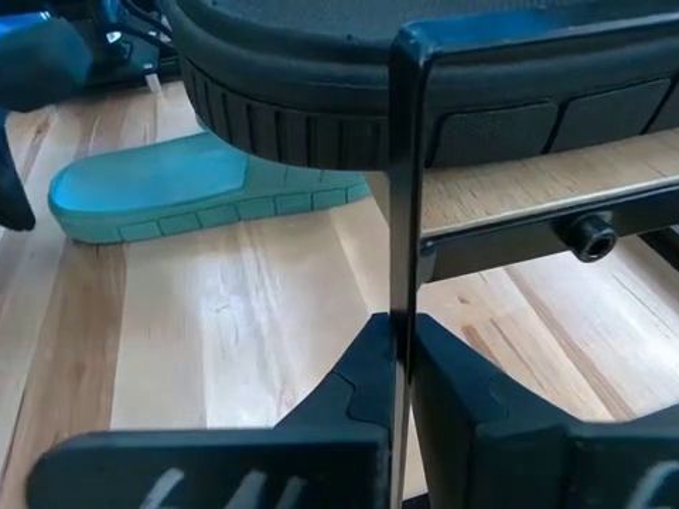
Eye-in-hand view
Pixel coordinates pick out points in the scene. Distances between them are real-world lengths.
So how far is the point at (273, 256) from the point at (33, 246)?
6.6 inches
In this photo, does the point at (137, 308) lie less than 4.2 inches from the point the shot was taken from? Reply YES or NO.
NO
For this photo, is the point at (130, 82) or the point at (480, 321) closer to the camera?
the point at (480, 321)
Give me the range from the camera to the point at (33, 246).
12.4 inches
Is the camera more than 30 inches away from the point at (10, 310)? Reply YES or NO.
NO
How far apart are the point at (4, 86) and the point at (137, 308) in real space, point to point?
5.3 inches
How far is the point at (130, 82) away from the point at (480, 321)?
17.4 inches
